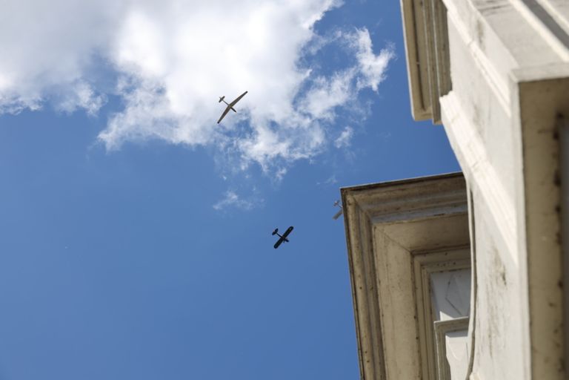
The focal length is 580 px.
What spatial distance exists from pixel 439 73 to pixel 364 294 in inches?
241

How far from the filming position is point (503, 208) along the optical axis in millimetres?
7465

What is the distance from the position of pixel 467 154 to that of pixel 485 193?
1068 mm

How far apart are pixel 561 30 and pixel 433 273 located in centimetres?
814

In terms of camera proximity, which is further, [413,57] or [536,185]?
[413,57]

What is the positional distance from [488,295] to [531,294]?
2.64 m

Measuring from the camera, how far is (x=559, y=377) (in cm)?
621

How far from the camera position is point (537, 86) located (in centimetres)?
542

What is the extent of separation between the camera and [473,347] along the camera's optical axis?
33.7 ft

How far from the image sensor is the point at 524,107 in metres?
5.55

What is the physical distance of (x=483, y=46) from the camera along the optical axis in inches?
304

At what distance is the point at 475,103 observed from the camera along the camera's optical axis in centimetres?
860

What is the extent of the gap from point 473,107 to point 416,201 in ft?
16.6

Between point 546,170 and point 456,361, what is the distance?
701 centimetres

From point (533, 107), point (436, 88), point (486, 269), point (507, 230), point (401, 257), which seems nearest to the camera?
point (533, 107)

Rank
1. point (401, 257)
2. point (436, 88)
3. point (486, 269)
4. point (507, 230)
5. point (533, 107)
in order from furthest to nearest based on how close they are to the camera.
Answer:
point (401, 257) > point (436, 88) > point (486, 269) > point (507, 230) > point (533, 107)

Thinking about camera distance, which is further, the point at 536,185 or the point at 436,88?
the point at 436,88

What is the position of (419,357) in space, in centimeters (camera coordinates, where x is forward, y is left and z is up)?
(1504, -351, -434)

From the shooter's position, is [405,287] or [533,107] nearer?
[533,107]

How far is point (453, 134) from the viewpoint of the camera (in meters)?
9.77

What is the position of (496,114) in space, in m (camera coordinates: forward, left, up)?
(7.48, -2.74, 0.97)

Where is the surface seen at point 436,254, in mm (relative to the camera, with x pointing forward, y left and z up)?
(14070, -3697, -1574)

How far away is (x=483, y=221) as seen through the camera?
8414 millimetres
